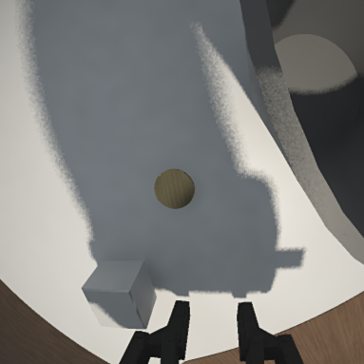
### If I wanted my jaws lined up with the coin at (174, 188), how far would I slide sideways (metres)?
Left by 0.021 metres.

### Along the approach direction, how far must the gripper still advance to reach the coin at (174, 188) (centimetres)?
1.4 centimetres.

